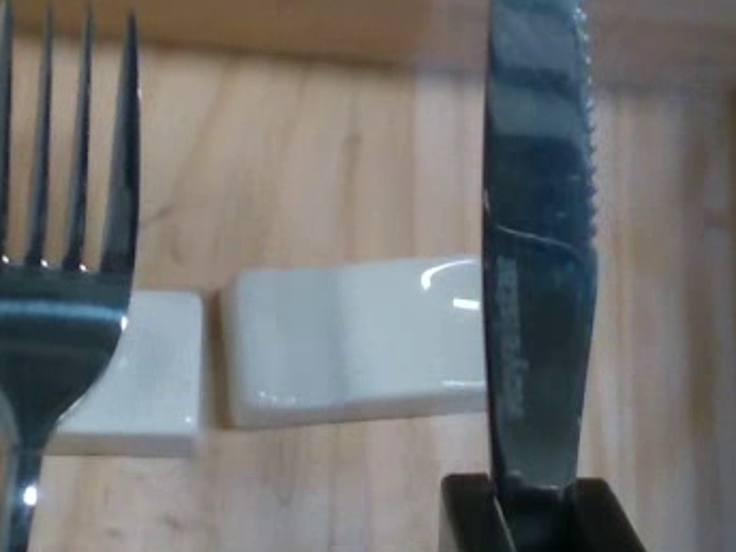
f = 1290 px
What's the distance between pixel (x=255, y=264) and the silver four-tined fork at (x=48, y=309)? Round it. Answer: It comes to 5 centimeters.
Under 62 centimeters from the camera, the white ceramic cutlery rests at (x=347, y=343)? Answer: yes
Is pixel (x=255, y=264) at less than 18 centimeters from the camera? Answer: no
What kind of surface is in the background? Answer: It is a light brown wooden surface.
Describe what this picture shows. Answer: A shiny metal fork and a serrated knife are seen close up, with glossy white blocks behind them and dark gripper fingers at the bottom edge.
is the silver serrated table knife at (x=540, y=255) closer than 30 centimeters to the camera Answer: yes
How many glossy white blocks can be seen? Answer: There are two glossy white blocks.
